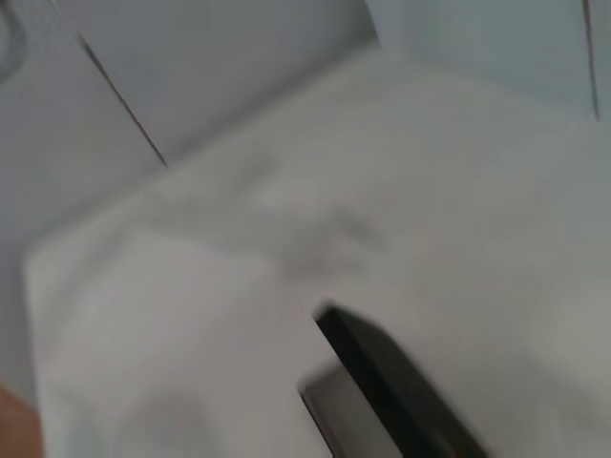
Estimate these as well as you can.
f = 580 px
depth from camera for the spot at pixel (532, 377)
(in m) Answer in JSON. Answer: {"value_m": 0.379}
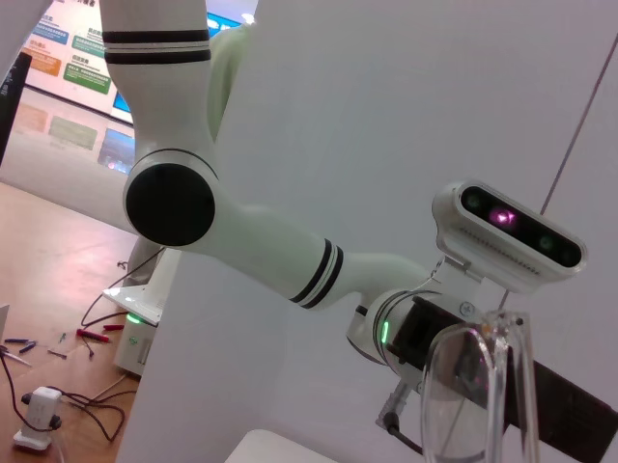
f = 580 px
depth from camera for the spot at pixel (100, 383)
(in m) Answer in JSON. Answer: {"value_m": 1.674}
